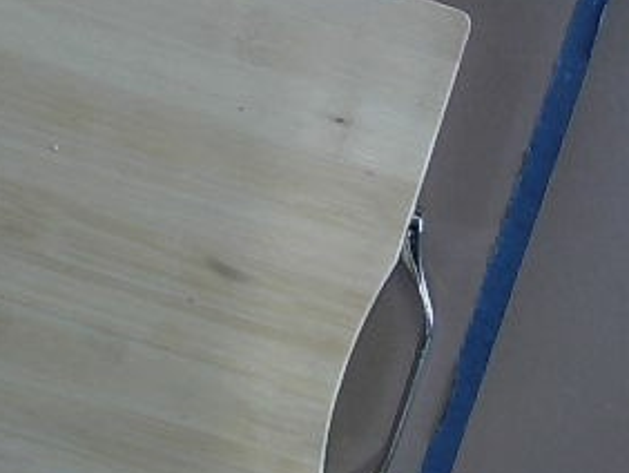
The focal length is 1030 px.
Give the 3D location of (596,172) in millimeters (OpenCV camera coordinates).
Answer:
(92, -21, 331)

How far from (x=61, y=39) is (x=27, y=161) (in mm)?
40

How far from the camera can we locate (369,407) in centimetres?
34.1

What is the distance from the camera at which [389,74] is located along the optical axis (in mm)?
321

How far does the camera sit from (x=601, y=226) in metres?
0.333

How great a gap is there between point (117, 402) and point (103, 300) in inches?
1.30

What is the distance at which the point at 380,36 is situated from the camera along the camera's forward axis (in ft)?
1.049

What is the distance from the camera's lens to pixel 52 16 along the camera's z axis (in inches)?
12.70

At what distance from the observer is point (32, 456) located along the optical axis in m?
0.339

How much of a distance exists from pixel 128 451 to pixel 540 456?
13.4cm

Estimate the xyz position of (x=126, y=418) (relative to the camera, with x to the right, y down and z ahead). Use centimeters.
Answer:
(-5.9, 5.7, 33.6)

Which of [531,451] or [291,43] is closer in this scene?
[291,43]

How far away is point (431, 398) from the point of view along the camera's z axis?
13.43 inches

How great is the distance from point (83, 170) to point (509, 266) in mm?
139

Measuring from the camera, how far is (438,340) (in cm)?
33.9

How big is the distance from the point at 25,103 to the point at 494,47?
0.149m

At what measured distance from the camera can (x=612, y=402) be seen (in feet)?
1.115

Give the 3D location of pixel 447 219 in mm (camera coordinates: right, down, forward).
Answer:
(43, -5, 334)

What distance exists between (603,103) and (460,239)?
0.064 meters
